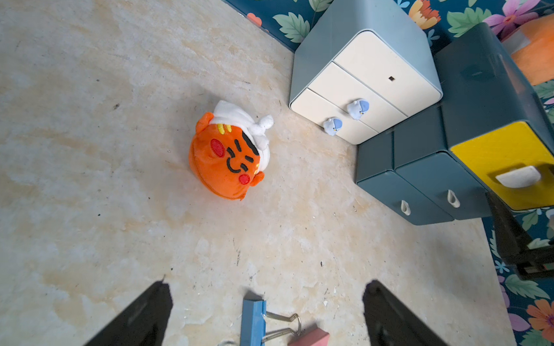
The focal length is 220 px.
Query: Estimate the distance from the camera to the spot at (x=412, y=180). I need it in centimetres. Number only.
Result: 36.6
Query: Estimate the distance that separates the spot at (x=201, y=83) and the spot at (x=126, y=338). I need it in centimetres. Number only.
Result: 30.4
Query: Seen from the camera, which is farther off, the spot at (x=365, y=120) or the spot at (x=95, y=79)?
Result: spot at (x=365, y=120)
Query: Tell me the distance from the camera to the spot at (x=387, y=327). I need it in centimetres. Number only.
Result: 8.6
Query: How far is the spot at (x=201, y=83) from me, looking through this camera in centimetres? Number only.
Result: 31.3
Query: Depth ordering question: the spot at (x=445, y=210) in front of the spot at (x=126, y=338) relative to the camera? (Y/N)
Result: N
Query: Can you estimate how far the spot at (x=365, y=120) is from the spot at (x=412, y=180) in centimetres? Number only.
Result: 12.1
